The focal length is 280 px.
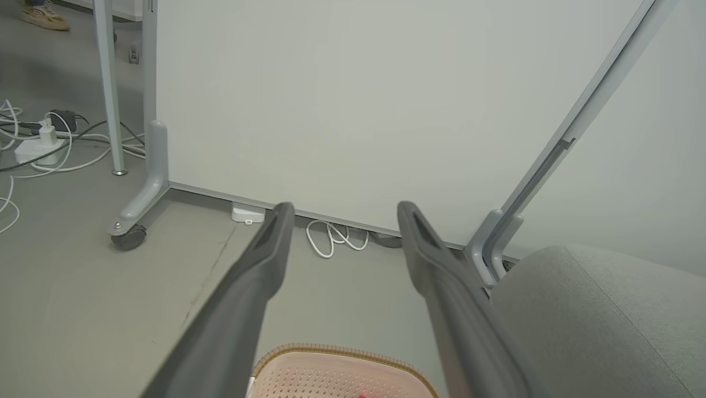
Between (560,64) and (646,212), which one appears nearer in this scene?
(560,64)

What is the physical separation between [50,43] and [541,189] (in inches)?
99.61

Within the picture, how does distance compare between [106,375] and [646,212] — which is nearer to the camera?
[106,375]

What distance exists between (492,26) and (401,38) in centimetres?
19.5

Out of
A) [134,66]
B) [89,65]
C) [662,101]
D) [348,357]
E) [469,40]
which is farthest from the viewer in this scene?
[134,66]

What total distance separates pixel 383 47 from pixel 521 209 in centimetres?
63.7

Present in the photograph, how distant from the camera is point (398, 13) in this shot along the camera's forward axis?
0.555m

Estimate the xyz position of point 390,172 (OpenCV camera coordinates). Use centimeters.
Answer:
(10.4, -7.3, 76.6)

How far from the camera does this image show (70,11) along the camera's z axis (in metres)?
2.076

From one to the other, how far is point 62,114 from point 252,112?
735 millimetres

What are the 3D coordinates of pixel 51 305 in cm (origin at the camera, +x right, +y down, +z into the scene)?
(-55.9, 19.9, 50.0)

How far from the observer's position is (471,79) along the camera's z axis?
2.081 ft

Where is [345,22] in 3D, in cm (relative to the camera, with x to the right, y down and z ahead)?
(-1.5, -36.3, 56.1)

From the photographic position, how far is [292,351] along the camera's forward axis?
42.5 centimetres

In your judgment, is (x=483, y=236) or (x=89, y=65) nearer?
(x=483, y=236)

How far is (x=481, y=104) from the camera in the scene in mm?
668

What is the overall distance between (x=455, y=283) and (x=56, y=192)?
3.341ft

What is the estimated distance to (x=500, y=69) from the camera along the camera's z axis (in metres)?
0.623

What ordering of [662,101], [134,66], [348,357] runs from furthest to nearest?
[134,66] → [662,101] → [348,357]

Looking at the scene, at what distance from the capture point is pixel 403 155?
0.738m

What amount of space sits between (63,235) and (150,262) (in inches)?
8.20

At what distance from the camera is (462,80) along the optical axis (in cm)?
63.3

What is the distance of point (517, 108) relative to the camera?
67.7 cm
